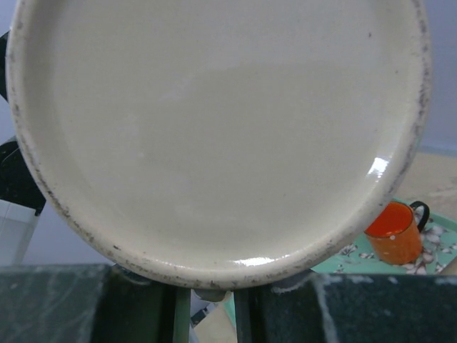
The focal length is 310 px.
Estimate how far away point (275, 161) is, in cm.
8.1
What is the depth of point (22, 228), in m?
0.308
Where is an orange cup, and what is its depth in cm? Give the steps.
Position in the image: (393, 231)
Edges: (388, 262), (401, 203)
Size in pixels = sqrt((401 - 388)**2 + (262 - 203)**2) = 60 px
Real size ~ 11.3 cm
Depth = focal length * real size / size in pixels = 310 * 11.3 / 60 = 58.4 cm
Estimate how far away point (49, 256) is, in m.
0.649
